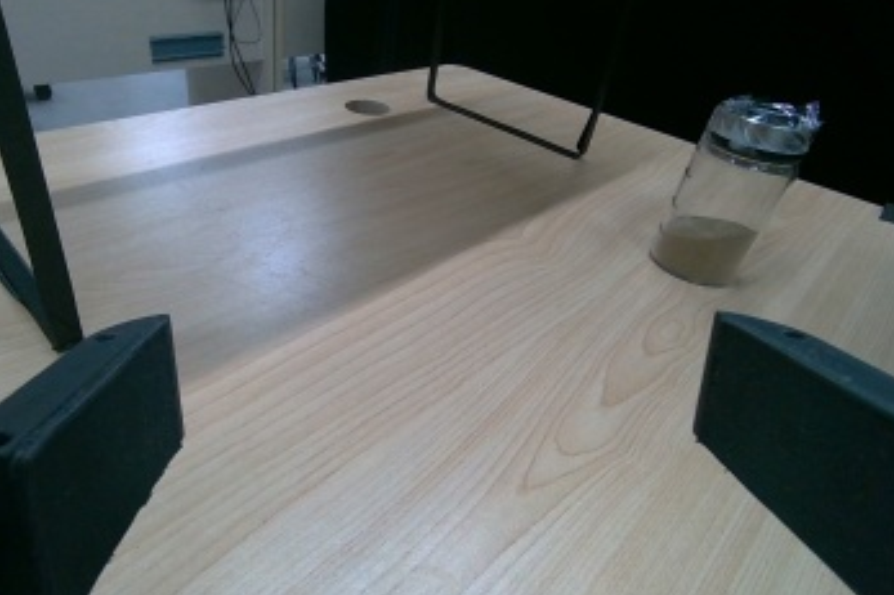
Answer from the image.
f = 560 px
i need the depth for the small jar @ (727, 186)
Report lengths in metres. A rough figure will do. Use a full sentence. The estimated depth of the small jar @ (727, 186) from the camera is 0.40 m.
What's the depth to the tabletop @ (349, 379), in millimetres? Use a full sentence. The camera is separated from the tabletop @ (349, 379) by 322 mm.
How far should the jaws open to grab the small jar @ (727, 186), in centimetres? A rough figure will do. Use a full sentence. Measured across, the small jar @ (727, 186) comes to 7 cm.
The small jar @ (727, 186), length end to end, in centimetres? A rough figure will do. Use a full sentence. Along its longest axis, the small jar @ (727, 186) measures 14 cm.
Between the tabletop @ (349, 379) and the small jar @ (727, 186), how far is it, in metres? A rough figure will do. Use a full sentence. The small jar @ (727, 186) and the tabletop @ (349, 379) sit about 0.31 m from each other.
